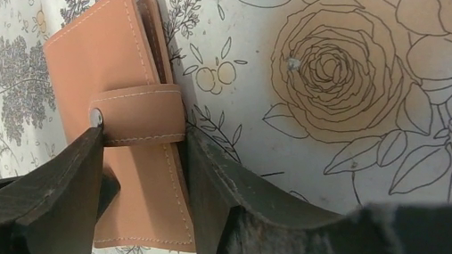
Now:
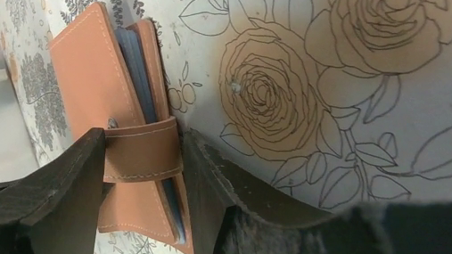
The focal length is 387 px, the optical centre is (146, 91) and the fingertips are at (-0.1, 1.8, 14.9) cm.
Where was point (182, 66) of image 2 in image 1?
[222, 42]
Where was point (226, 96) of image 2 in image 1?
[279, 74]
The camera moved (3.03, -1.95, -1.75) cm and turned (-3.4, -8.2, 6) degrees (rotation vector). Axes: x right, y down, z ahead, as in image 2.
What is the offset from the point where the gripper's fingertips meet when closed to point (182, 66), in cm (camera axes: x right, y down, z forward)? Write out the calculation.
Same point in image 1: (222, 42)
Lens distortion: small
Corrected for the turn = (222, 42) rotated by (3.4, 8.2, -6) degrees = (275, 5)
Parallax in x = 275 - 182 = 93 px
Pixels from centre = 275 - 146 = 129 px
Depth = (focal length * move right - pixels from centre * move ahead) / parallax = (387 * 3.03 - 129 * (-1.75)) / 93 = (1172.61 - (-225.75)) / 93 = 1398.36 / 93 = 15.0 cm
Right of the camera = (x - centre x) * depth / focal length = (182 - 146) * 15.0 / 387 = 1.4 cm
Down from the camera = (y - centre y) * depth / focal length = (66 - 91) * 15.0 / 387 = -1.0 cm
Offset = (right, down, depth) - fingertips = (1.4, -1.0, 15.0) - (-0.1, 1.8, 14.9) = (1.5, -2.8, 0.1) cm
Between the fingers? no
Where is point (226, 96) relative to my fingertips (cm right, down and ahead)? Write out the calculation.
Same point in image 1: (279, 74)
Lens distortion: small
Corrected for the turn = (279, 74) rotated by (3.4, 8.2, -6) degrees = (341, 31)
Parallax in x = 341 - 226 = 115 px
Pixels from centre = 341 - 146 = 195 px
Depth = (focal length * move right - pixels from centre * move ahead) / parallax = (387 * 3.03 - 195 * (-1.75)) / 115 = (1172.61 - (-341.25)) / 115 = 1513.86 / 115 = 13.2 cm
Right of the camera = (x - centre x) * depth / focal length = (226 - 146) * 13.2 / 387 = 2.7 cm
Down from the camera = (y - centre y) * depth / focal length = (96 - 91) * 13.2 / 387 = 0.2 cm
Offset = (right, down, depth) - fingertips = (2.7, 0.2, 13.2) - (-0.1, 1.8, 14.9) = (2.8, -1.6, -1.7) cm
Between the fingers? no
